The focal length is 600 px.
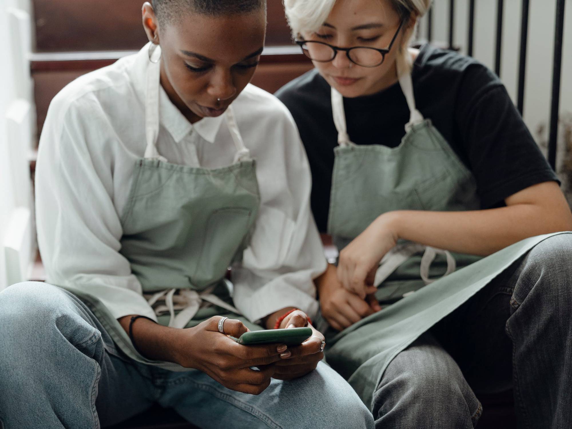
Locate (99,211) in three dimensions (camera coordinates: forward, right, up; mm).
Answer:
(1028, -318, 6)

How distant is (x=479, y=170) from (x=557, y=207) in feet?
0.52

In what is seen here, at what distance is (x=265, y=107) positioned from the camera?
1.19 metres

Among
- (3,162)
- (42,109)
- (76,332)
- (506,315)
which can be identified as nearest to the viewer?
(76,332)

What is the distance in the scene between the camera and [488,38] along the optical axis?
240 cm

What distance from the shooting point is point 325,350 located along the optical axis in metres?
1.20

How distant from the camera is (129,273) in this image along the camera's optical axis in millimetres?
1074

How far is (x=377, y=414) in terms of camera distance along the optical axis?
998mm

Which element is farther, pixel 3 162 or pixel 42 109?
pixel 42 109

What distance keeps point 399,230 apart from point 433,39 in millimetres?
1605

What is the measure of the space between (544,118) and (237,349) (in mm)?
1899

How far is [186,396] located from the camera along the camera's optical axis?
40.7 inches

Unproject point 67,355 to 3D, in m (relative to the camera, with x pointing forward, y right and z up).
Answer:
(0.83, -0.30, -0.19)

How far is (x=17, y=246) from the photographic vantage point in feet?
4.26

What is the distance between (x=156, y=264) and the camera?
112 cm

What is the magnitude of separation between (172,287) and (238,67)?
0.42 meters

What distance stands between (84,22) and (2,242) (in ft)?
2.86

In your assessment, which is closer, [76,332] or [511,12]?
[76,332]

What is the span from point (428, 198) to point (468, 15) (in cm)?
125

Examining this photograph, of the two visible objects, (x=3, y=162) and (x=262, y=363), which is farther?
(x=3, y=162)

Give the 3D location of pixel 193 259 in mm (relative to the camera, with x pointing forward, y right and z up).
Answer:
(1129, -174, -84)

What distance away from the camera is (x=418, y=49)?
5.12 ft

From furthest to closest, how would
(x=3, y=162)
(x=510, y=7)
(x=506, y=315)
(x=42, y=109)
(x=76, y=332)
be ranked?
(x=510, y=7)
(x=42, y=109)
(x=3, y=162)
(x=506, y=315)
(x=76, y=332)
